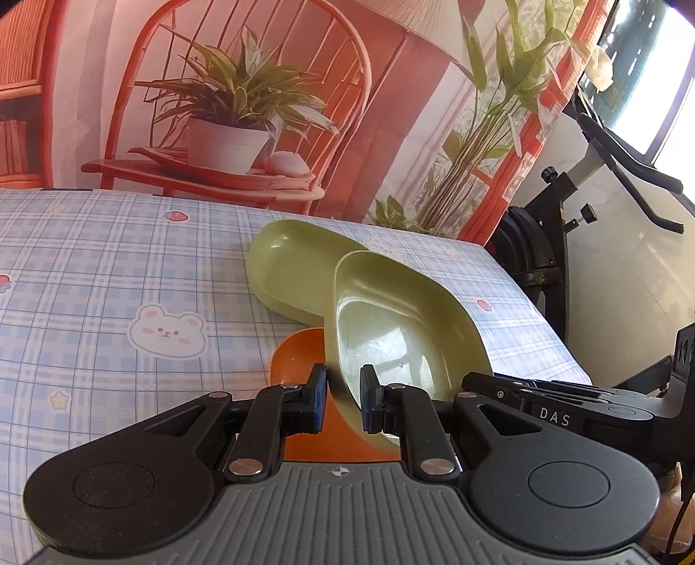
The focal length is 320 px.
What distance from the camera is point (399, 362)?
209mm

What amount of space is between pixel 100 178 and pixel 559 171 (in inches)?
53.67

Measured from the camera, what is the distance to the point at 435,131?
1.919ft

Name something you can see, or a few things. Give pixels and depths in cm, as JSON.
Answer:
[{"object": "green plate", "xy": [404, 330], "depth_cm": 22.8}, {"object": "orange plate", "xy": [300, 352], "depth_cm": 25.1}]

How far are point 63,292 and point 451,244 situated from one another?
61.3cm

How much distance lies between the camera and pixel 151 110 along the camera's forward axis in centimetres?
38.3

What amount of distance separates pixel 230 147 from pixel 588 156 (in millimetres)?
895

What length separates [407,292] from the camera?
0.790 ft

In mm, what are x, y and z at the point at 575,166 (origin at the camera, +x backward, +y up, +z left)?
(-687, 360, -663)

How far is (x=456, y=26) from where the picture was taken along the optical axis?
15.87 inches

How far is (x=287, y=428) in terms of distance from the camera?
0.093 meters

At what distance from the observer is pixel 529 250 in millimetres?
826

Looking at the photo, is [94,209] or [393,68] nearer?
[94,209]

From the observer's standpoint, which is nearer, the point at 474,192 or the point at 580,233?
the point at 474,192

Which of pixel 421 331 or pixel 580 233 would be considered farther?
pixel 580 233

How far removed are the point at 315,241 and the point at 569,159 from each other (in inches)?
43.72

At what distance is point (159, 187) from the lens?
1.603ft

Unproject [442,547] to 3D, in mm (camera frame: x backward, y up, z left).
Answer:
(-37, -40, -16)
